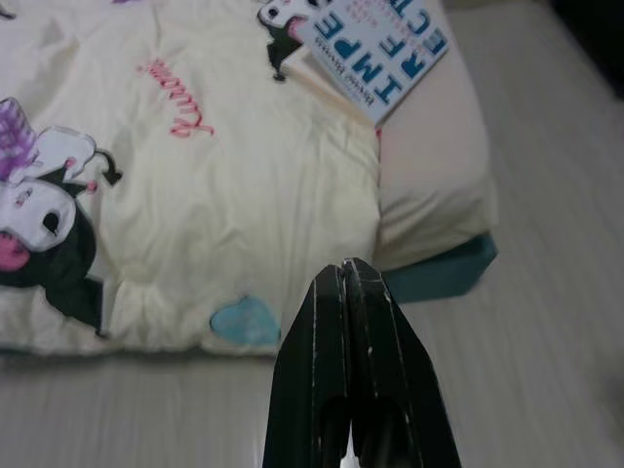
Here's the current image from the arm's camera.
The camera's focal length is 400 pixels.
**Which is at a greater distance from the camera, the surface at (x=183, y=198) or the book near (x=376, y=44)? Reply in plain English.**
The book near (x=376, y=44) is further away.

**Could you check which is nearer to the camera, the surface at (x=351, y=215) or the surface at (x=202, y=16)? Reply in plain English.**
The surface at (x=351, y=215), it seems.

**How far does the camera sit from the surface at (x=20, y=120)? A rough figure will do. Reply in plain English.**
Estimated at 38cm.

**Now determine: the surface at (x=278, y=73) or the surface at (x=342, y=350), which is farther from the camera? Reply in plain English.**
The surface at (x=278, y=73) is further.

